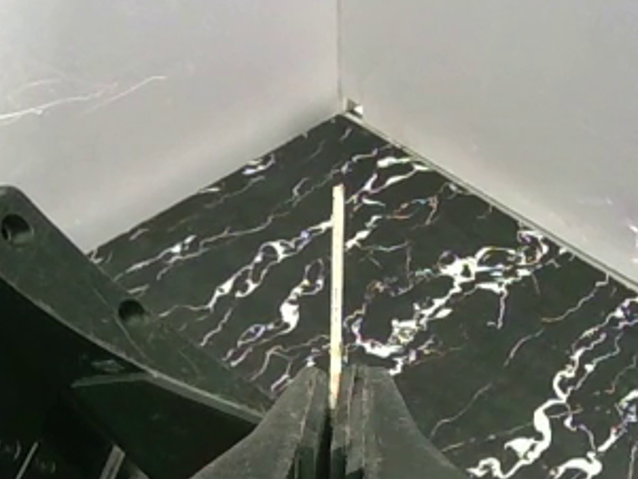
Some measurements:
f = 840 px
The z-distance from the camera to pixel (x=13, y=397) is 0.20m.
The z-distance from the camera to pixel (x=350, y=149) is 0.86m.
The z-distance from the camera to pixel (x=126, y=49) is 0.71m.
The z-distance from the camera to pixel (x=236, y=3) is 0.77m.
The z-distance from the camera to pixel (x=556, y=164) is 0.75m.
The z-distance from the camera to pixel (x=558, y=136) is 0.73m.
